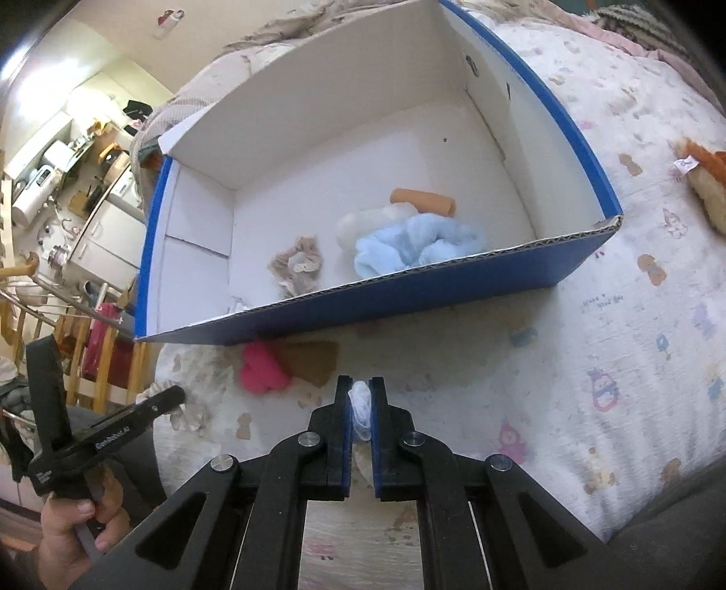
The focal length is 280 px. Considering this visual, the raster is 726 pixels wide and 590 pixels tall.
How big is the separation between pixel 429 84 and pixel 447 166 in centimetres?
10.3

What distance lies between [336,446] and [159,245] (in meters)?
0.276

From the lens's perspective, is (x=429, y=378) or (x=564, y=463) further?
(x=429, y=378)

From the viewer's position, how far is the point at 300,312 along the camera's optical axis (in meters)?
0.140

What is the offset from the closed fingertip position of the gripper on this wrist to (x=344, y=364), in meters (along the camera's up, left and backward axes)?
(-0.002, 0.014, -0.087)

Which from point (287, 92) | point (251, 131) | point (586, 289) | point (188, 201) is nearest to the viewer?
point (586, 289)

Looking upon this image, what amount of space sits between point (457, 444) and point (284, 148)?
343 millimetres

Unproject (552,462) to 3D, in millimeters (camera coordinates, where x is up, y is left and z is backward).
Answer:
(-89, -115, -120)

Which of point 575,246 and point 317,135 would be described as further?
point 317,135

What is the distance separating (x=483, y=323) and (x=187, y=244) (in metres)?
0.305

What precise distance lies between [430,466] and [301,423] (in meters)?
0.171

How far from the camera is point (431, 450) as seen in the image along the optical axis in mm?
69

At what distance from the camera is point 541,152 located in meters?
0.109

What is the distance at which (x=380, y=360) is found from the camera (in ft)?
0.669

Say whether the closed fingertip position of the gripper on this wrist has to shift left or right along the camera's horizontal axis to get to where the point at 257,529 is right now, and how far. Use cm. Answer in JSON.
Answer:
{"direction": "left", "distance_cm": 2.2}

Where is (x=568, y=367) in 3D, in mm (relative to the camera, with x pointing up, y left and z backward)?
(-34, -131, -139)

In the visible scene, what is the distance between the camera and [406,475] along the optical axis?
0.211 ft

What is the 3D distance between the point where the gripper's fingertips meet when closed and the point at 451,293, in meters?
0.067

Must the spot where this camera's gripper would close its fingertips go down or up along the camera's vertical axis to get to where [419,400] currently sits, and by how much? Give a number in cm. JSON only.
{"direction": "down", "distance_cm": 2.2}

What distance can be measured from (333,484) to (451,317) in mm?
153

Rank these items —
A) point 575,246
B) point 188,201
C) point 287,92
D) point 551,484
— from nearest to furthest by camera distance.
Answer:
point 575,246, point 551,484, point 287,92, point 188,201

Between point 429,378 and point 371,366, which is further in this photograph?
point 371,366

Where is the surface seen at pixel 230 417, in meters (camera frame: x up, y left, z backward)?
(-0.104, 0.132, -0.248)

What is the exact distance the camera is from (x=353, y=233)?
200mm

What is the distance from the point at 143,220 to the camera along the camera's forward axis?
2025 millimetres

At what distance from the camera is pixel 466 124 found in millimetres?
204

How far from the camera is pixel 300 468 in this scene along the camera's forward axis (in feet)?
0.217
